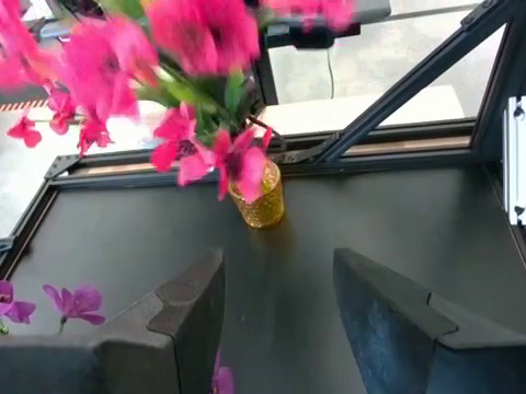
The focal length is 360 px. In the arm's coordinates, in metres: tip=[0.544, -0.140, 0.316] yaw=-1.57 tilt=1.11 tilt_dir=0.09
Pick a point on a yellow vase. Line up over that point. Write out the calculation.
Yellow vase: at (261, 212)
Spot straight below the gripper: below the image
Offset right in the image ≈ -0.047 m
Offset up in the image ≈ 0.260 m
Image right, in the arm's axes = (cos(yaw), sin(yaw)) = (cos(-1.57), sin(-1.57)) = (0.001, -1.000)
Image up, in the arm's axes = (-sin(yaw), cos(yaw)) = (1.000, 0.001)
Move = offset right · image right + offset up · image up = -0.047 · (0.001, -1.000) + 0.260 · (1.000, 0.001) = (0.260, 0.047) m
Target = tip + move = (0.544, -0.140) + (0.260, 0.047) = (0.804, -0.093) m
Length of the move = √(0.260² + 0.047²) = 0.264 m
Lined up before moving (within 0.02 m)? 0.264 ≥ 0.02, so no
